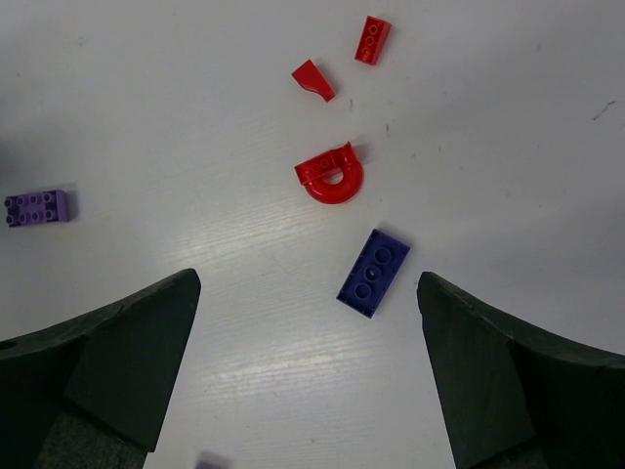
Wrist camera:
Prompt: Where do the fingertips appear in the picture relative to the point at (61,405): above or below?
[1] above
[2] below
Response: 1

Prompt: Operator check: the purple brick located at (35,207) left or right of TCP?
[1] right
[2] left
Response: 2

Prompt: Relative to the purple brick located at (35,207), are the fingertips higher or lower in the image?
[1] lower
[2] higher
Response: 1

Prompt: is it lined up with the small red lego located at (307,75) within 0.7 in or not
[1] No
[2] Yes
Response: 1

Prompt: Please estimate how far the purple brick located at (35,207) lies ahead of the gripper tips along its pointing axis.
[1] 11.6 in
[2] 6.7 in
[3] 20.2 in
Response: 2

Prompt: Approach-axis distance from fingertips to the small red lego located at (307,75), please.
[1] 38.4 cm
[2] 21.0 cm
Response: 2

